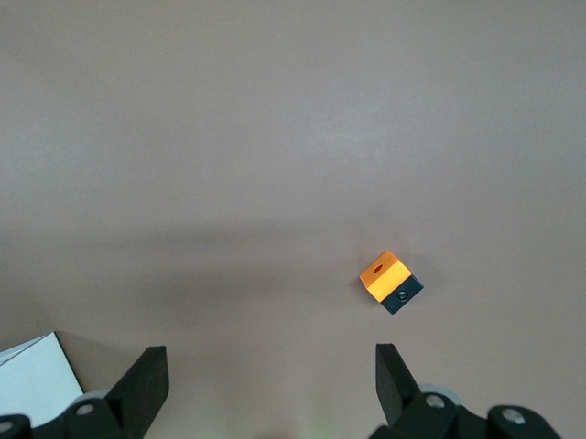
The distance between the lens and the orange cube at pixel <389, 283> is 57.8 centimetres.
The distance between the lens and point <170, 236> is 64.4 centimetres.
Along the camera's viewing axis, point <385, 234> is 64.0 centimetres out.
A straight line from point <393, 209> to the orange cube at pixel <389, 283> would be 13.5 centimetres long.
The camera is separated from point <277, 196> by 63.1 centimetres.
